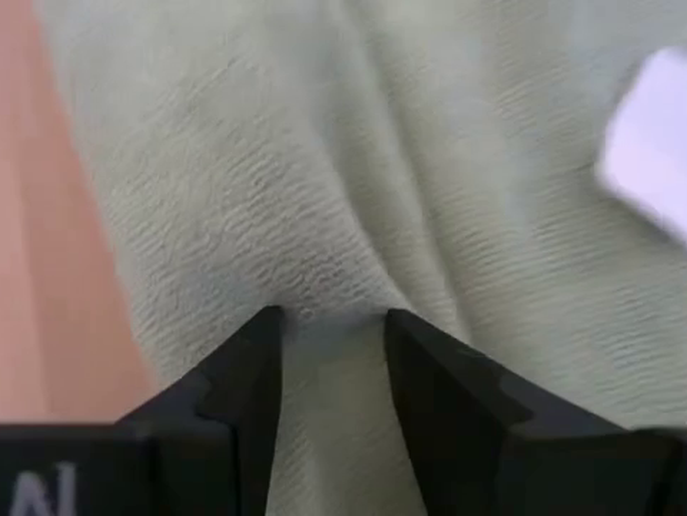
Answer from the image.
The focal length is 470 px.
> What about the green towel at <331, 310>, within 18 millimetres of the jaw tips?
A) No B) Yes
B
